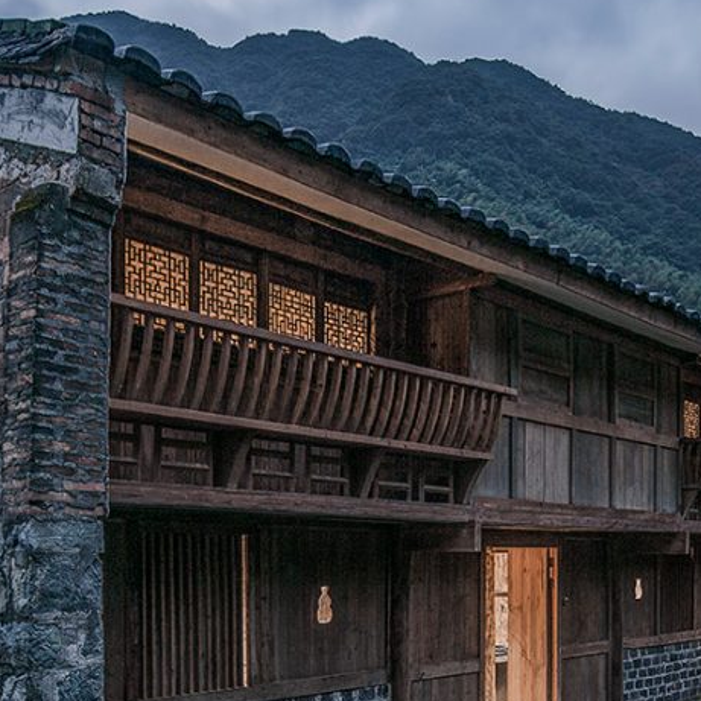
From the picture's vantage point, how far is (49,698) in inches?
201

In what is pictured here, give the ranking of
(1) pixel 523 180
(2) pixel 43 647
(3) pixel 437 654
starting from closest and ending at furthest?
(2) pixel 43 647, (3) pixel 437 654, (1) pixel 523 180

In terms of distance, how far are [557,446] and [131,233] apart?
5.63 metres

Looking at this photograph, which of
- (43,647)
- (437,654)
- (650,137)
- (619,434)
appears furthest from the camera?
(650,137)

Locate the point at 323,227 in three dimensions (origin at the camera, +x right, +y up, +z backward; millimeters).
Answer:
(-247, 1066, -8902)

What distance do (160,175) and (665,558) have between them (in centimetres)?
1030

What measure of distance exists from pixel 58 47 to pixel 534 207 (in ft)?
148

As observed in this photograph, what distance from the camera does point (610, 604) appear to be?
13.2 m

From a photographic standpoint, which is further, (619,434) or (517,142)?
(517,142)

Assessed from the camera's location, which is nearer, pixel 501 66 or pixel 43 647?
pixel 43 647

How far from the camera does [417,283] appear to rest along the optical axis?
985cm

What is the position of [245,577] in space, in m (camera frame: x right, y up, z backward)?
(-0.84, -1.81, -8.07)

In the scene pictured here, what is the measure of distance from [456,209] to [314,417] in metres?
2.19

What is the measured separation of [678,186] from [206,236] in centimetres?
5424

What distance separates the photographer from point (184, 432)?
7.26 m

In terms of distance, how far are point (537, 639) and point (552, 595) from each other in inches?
23.8

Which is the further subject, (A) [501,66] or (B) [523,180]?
(A) [501,66]

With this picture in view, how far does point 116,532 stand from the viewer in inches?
275

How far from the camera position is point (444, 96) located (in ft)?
183

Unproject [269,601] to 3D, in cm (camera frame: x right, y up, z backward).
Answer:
(-66, -204, -823)

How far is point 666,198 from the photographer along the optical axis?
187ft

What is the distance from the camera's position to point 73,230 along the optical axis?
559 centimetres

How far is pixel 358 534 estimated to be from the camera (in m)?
9.25
